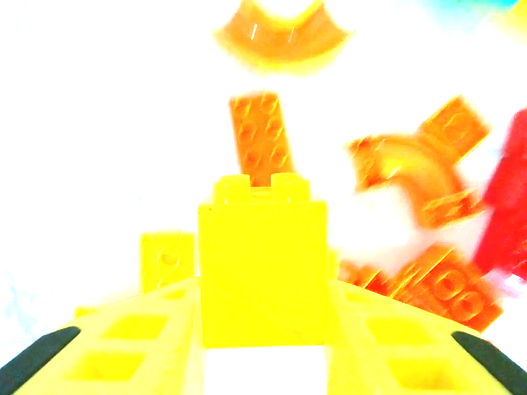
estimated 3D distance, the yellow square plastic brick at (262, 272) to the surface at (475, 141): 0.176 m
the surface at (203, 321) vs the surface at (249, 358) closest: The surface at (203, 321)
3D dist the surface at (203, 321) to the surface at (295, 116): 0.146 m
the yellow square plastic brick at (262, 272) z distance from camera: 0.082 m
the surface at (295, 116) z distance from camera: 0.200 m
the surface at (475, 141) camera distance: 0.192 m
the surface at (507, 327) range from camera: 0.201 m
